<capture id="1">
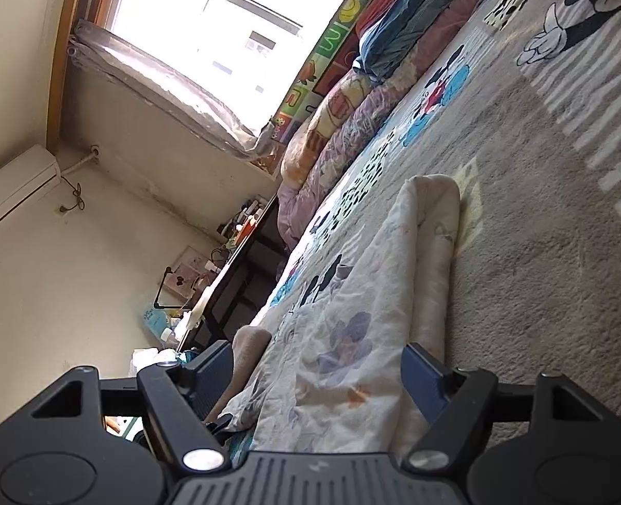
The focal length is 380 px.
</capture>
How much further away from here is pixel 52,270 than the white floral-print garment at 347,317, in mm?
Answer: 1690 millimetres
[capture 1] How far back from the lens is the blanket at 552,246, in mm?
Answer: 155 millimetres
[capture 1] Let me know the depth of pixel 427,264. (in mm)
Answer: 233 millimetres
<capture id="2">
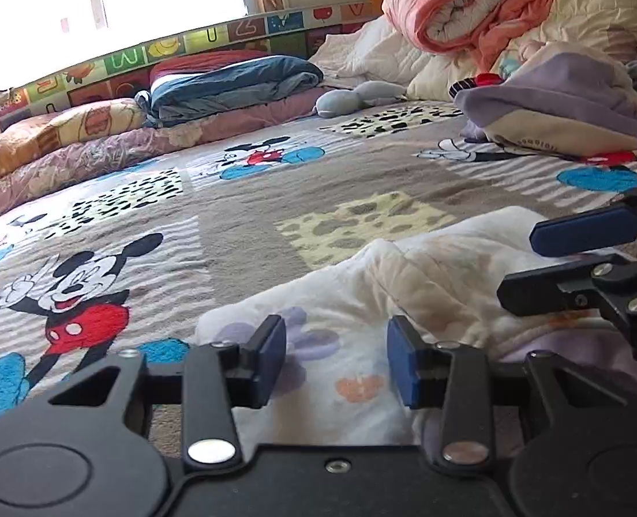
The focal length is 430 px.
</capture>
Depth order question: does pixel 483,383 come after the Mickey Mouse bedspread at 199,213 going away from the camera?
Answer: No
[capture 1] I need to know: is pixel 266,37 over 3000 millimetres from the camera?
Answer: No
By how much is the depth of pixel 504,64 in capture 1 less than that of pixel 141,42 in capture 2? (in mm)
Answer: 1079 millimetres
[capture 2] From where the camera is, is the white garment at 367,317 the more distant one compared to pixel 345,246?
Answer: No
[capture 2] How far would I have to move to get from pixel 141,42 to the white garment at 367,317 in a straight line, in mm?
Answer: 1698 millimetres
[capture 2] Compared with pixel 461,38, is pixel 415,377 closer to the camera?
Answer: Yes
